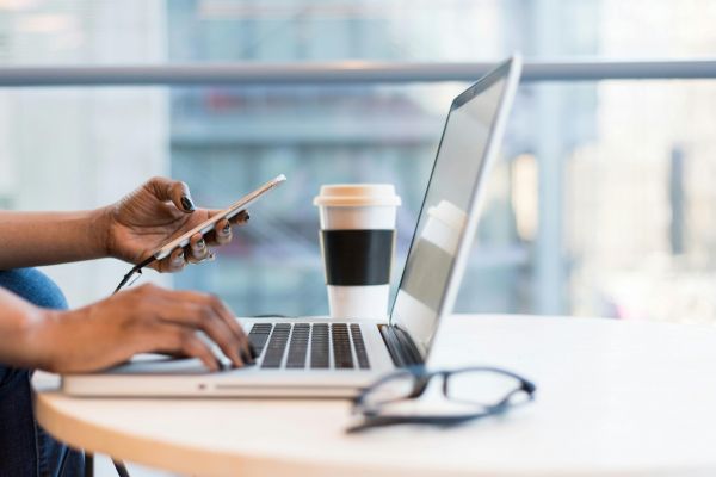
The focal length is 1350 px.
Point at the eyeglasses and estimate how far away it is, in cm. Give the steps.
Location: (449, 407)
Endpoints: (353, 407), (535, 388)
Apparent size = sqrt((535 - 353)^2 + (407 - 388)^2) = 183 px
True size: about 12.6 cm
Distance = focal length * true size / apparent size = 1350 * 12.6 / 183 = 93.0 cm
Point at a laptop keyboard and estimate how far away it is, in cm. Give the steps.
Location: (309, 346)
Endpoints: (251, 342), (365, 349)
Apparent size = sqrt((365 - 251)^2 + (349 - 342)^2) = 114 px
True size: about 9.1 cm
Distance = focal length * true size / apparent size = 1350 * 9.1 / 114 = 107.8 cm
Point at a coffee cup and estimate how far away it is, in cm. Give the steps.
Location: (357, 247)
Endpoints: (357, 184), (358, 317)
Apparent size = sqrt((358 - 357)^2 + (317 - 184)^2) = 133 px
True size: about 13.5 cm
Distance = focal length * true size / apparent size = 1350 * 13.5 / 133 = 137.0 cm
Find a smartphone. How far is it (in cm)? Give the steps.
Location: (218, 217)
Endpoints: (154, 256), (285, 177)
Apparent size = sqrt((285 - 154)^2 + (256 - 177)^2) = 153 px
True size: about 13.6 cm
Distance = focal length * true size / apparent size = 1350 * 13.6 / 153 = 120.0 cm
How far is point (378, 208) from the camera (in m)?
1.357
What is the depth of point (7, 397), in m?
1.291
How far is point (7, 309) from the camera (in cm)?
97.8
